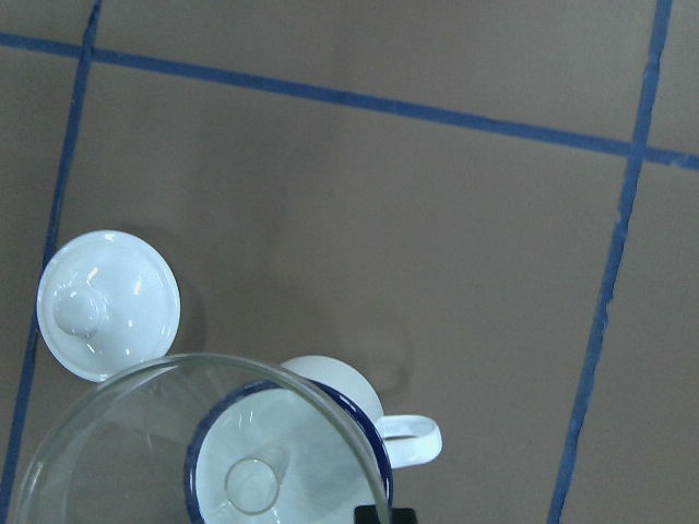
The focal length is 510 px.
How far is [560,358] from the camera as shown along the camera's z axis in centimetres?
33.9

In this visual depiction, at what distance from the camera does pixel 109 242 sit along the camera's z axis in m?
0.36

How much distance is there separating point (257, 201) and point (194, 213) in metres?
0.05

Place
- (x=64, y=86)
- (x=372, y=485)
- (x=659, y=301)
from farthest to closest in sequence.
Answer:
(x=64, y=86)
(x=659, y=301)
(x=372, y=485)

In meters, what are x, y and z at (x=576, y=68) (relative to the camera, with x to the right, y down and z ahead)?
(0.150, -0.131, 0.337)

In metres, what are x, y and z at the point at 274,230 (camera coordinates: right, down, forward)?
(-0.053, -0.024, 0.360)

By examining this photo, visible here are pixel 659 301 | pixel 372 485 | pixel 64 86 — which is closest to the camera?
pixel 372 485

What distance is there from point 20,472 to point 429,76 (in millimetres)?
417

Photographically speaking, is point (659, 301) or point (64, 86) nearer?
point (659, 301)

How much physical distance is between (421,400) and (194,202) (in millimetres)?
213

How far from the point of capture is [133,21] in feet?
1.22

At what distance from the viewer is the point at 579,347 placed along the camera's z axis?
338 mm

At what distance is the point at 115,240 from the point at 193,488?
0.693ft

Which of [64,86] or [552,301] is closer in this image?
[552,301]

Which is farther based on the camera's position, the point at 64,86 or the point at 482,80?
the point at 64,86

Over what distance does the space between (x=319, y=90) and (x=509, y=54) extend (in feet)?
0.43

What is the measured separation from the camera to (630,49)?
1.093ft

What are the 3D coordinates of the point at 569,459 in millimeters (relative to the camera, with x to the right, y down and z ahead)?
(147, 130, 339)

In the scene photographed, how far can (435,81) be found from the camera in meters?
0.35

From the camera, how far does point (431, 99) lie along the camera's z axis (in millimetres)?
347

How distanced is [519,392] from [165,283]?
0.26 metres

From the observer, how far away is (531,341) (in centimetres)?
34.1

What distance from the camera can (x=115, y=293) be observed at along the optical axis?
358mm
